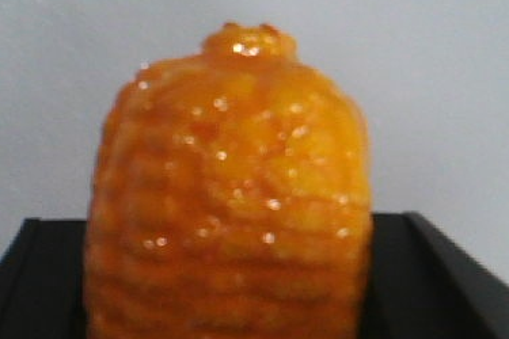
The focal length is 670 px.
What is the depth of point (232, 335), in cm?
8.6
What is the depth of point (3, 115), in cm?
16.1
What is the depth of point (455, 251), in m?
0.096
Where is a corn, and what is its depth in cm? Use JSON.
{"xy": [230, 233], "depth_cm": 8.5}
